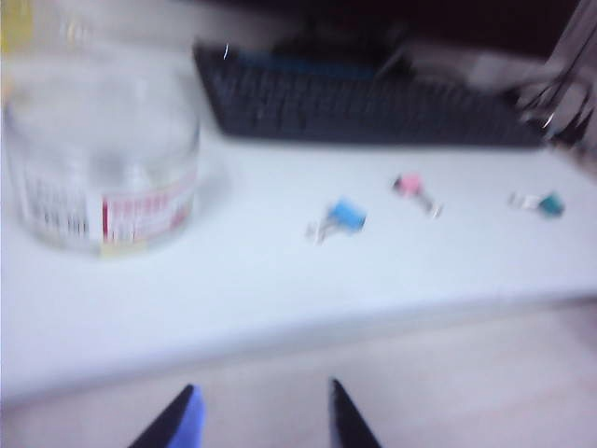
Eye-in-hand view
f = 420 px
Give me the depth of the box near 102,158. Reply in plain English.
Answer: Roughly 0.201 m from the viewpoint.
Which is farther away in this picture, the surface at 28,414 or the surface at 573,241? Reply in plain English.
Answer: The farther one is the surface at 573,241.
Compute the depth of the surface at 269,396 in camera coordinates. Reply in plain English.
Answer: About 0.256 m from the camera.
Please tell me the depth of the surface at 68,233 as seen from the camera. Reply in plain English.
Answer: Maybe 0.225 m.
